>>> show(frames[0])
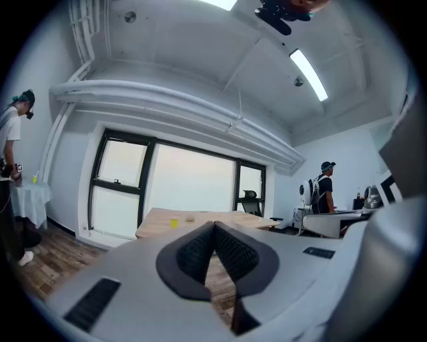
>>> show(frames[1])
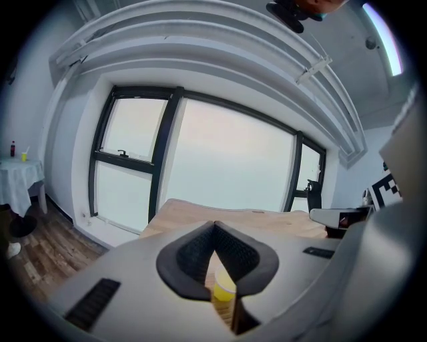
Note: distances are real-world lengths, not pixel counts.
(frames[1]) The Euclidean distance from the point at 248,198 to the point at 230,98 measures 1.132 m.
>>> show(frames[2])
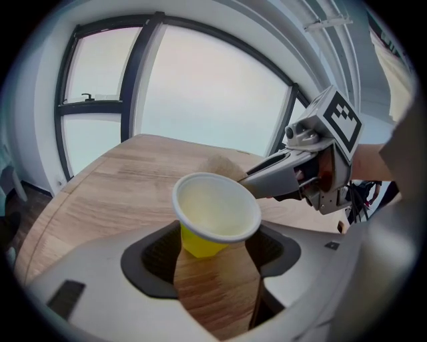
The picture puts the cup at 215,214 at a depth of 0.069 m.
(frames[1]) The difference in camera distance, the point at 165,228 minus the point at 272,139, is -0.810 m.
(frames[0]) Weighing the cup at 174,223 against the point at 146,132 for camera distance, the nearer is the cup at 174,223.
